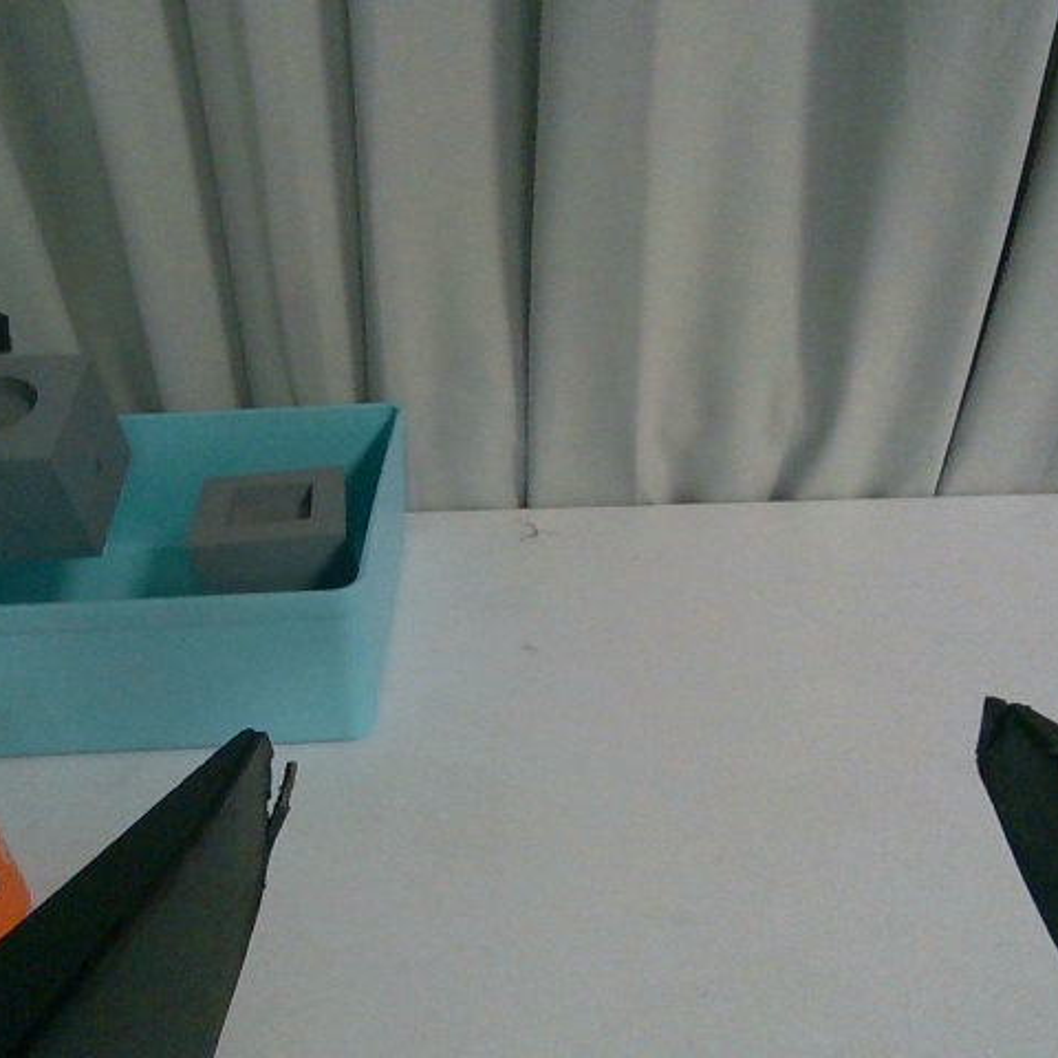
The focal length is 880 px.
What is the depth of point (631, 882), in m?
0.393
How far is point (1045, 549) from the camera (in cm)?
61.7
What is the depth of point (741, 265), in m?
0.589
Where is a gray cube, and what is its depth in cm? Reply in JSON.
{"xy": [267, 530], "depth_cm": 50.1}
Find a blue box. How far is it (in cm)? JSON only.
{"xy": [82, 655], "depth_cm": 42.5}
